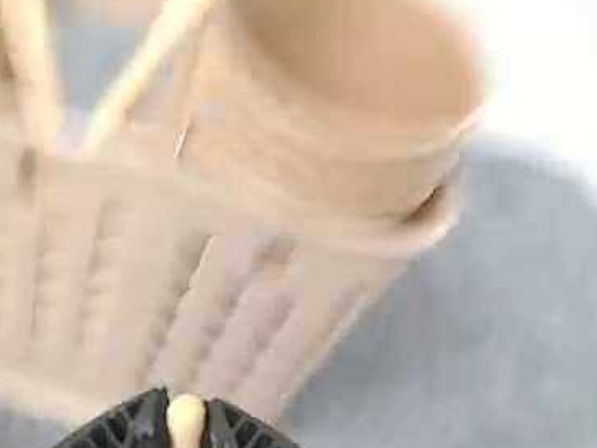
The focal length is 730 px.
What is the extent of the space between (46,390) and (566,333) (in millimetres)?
259

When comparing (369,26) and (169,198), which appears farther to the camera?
(369,26)

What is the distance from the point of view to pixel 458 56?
20.5 cm

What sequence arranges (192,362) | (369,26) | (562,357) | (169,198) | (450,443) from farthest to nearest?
1. (562,357)
2. (450,443)
3. (192,362)
4. (369,26)
5. (169,198)

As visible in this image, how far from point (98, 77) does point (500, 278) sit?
0.237 meters

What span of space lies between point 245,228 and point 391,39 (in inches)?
2.77

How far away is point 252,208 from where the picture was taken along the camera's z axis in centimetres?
19.0

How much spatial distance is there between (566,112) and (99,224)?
1.191 feet

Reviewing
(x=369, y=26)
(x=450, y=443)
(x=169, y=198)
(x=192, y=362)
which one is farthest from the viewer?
(x=450, y=443)

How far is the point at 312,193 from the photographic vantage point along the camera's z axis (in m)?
0.191

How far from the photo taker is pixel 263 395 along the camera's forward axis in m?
0.268

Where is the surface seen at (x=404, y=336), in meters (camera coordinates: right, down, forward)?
(0.051, 0.054, 0.351)

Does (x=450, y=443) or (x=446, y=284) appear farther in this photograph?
(x=446, y=284)

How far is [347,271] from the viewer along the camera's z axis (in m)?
0.202

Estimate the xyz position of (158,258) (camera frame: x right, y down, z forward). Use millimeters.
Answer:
(-41, 10, 213)

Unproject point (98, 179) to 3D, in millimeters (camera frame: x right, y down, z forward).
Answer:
(-53, -12, 192)

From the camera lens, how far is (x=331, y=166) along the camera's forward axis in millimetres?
182

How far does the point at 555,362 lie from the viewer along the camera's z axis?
370 mm

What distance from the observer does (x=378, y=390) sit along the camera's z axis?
1.082ft

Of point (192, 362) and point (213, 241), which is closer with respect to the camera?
point (213, 241)

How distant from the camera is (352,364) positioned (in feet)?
1.092

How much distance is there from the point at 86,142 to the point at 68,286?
0.215 ft

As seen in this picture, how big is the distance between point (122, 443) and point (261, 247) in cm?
9.2
